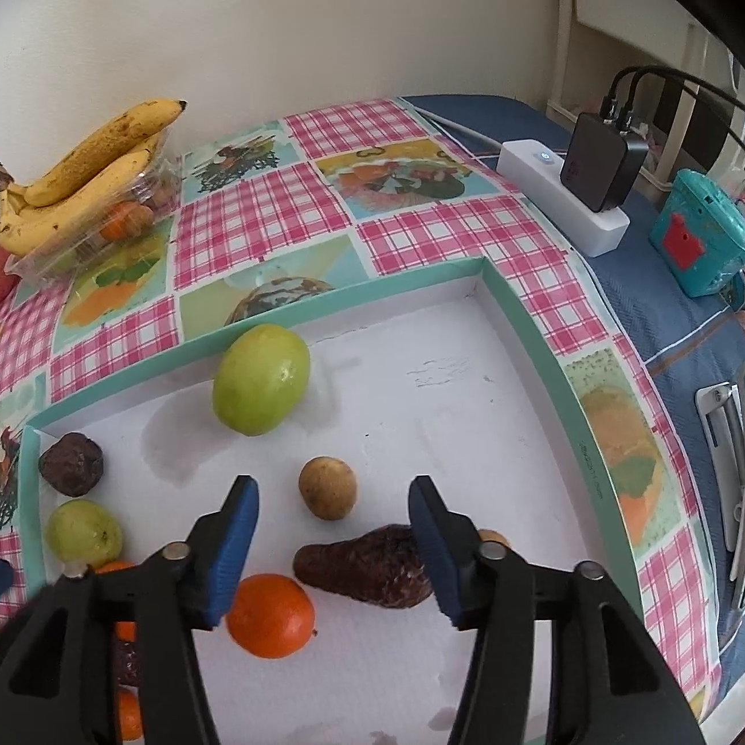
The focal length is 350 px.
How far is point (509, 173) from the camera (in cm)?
21.9
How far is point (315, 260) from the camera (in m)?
0.201
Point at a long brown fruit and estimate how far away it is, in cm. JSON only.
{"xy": [361, 565], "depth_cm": 11.3}
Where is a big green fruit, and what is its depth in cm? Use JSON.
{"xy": [261, 379], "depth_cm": 14.1}
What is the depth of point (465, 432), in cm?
15.4
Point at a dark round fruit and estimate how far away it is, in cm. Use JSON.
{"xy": [72, 465], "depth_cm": 14.5}
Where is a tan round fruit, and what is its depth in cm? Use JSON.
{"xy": [327, 487], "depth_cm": 13.5}
